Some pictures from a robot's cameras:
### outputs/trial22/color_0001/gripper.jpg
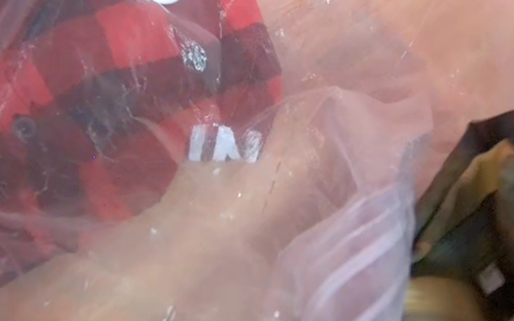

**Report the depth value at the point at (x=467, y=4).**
0.323 metres

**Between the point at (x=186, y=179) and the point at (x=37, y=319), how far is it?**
0.102 metres

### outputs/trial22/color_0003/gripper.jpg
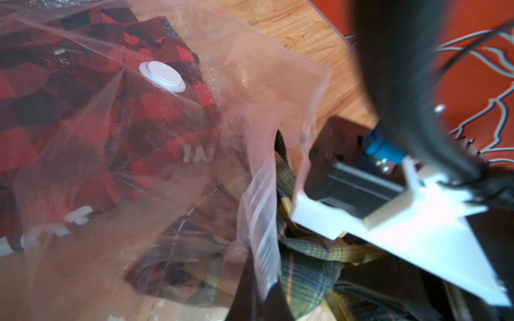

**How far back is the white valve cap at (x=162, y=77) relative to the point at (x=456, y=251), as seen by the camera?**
0.169 metres

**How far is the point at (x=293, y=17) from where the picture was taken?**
0.435 metres

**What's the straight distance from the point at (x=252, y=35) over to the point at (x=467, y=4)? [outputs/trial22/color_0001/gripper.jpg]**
0.177 metres

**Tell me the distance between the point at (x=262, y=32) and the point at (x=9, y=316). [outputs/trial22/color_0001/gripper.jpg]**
0.202 metres

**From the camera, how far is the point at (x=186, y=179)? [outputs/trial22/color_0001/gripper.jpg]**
0.270 metres

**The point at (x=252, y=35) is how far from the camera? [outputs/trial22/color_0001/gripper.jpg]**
0.279 metres

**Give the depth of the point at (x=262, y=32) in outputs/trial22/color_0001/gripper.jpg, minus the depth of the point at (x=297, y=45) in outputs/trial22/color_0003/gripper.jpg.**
-0.124 metres

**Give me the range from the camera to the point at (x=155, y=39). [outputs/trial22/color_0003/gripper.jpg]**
0.274 metres

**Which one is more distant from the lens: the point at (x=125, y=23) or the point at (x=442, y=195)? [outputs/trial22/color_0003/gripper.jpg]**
The point at (x=125, y=23)

